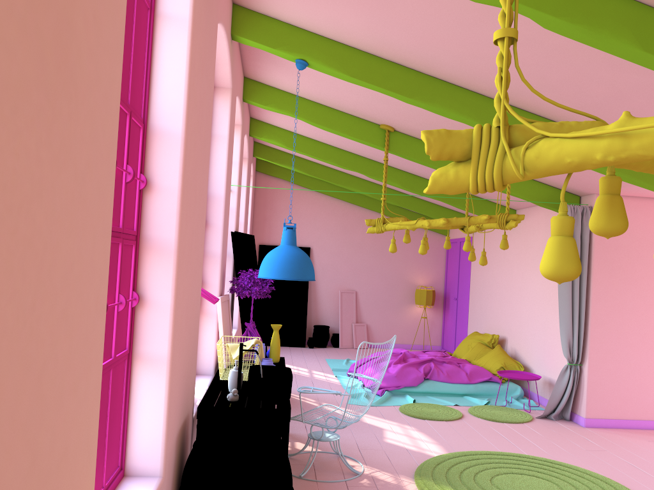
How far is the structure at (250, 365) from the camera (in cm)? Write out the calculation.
Endpoints: (242, 342), (238, 393)
Actual span ~ 39.4 cm
Apparent span = sqrt((242 - 238)**2 + (393 - 342)**2) = 51 px
Focal length ~ 570 px
Distance from the camera = focal length * actual span / apparent span = 570 * 39.4 / 51 = 440.4 cm
